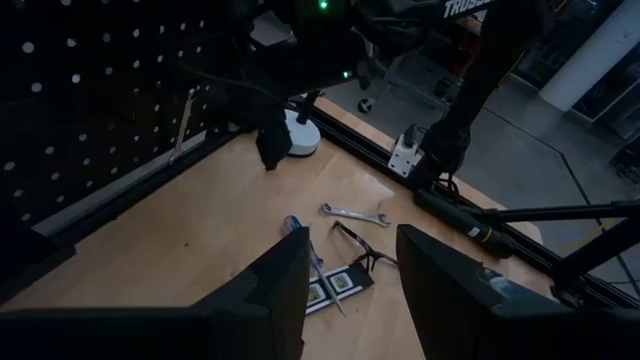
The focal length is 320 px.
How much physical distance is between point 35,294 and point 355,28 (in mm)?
408

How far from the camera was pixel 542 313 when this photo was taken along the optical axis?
4.7 centimetres

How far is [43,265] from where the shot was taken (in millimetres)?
240

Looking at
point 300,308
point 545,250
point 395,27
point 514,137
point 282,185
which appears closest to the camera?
point 300,308

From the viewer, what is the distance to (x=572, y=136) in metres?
5.133

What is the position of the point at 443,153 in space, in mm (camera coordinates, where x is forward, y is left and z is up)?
(647, -243, 59)

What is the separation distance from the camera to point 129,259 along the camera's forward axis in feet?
1.231

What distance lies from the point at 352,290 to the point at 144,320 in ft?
1.464

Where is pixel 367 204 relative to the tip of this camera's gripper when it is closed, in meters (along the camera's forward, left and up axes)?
(0.522, -0.078, -0.023)

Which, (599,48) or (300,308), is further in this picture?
(599,48)

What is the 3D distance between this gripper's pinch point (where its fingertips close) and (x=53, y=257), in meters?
0.258

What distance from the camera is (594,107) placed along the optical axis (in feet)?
17.561

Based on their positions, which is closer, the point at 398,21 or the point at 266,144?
the point at 398,21

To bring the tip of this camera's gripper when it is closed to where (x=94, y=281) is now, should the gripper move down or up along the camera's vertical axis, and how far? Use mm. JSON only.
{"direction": "down", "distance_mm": 87}

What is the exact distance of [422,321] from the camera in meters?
0.085

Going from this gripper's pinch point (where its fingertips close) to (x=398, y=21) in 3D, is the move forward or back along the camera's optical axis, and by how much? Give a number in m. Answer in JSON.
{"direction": "forward", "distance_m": 0.211}

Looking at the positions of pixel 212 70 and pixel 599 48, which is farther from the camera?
pixel 599 48

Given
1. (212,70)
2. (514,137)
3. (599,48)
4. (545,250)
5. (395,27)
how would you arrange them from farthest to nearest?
(599,48), (514,137), (545,250), (212,70), (395,27)

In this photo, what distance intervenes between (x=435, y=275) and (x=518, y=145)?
450.1 cm

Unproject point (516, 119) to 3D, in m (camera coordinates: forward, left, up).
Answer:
(4.690, -2.839, 0.928)

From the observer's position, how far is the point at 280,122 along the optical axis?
1.289 ft

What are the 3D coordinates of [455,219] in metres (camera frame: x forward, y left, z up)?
(0.676, -0.279, -0.076)

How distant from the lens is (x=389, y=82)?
3402mm

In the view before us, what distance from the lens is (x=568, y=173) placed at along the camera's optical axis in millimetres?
3890

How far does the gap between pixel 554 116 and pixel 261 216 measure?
6446 mm

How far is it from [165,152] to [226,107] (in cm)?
14.1

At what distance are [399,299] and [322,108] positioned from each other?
0.505 metres
